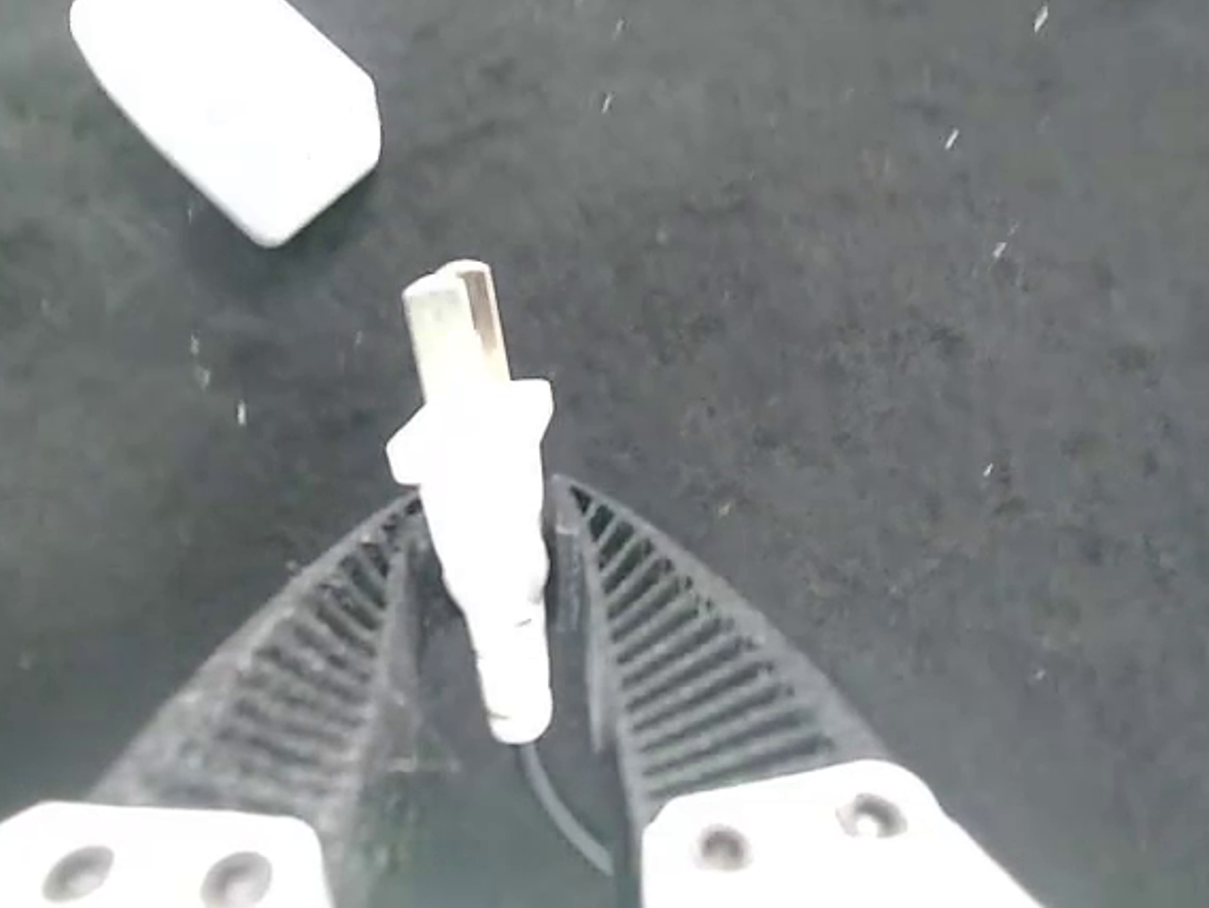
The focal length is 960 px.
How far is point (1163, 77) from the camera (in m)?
0.221
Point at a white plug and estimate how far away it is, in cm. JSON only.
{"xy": [222, 73], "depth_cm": 16.2}
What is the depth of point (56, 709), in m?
0.149
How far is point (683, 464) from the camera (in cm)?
17.6
